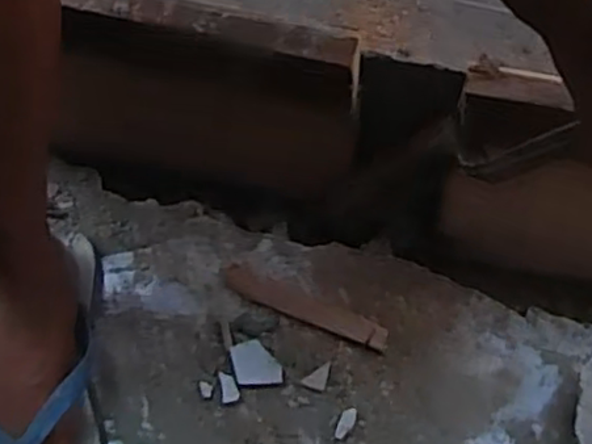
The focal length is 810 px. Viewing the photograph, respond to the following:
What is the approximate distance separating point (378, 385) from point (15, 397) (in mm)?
288

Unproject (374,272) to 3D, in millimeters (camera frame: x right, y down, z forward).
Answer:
(72, 46, 743)

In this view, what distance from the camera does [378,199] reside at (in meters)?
0.702

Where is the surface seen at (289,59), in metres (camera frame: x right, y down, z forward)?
(-0.004, -0.113, 0.567)

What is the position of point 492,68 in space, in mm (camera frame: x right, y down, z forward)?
(142, -110, 582)

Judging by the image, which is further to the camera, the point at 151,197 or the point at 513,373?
the point at 151,197

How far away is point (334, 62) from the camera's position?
56.3 cm

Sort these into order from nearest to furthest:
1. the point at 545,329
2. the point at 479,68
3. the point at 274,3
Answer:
the point at 479,68 < the point at 274,3 < the point at 545,329

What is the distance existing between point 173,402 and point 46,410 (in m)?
0.103

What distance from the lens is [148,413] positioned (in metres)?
0.672

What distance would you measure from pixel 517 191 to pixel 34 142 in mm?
367

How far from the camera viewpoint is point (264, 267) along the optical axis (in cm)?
74.0

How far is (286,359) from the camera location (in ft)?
2.283

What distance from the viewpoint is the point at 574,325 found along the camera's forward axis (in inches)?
28.15

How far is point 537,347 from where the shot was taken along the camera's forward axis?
711 mm

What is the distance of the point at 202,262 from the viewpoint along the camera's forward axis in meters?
0.742

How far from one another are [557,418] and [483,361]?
0.252ft

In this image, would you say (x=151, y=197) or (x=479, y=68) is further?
(x=151, y=197)

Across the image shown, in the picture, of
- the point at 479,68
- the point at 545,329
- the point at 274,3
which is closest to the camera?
the point at 479,68

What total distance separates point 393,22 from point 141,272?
0.312 metres

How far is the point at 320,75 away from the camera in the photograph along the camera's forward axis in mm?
565

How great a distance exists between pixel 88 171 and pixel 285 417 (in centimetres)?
30.3
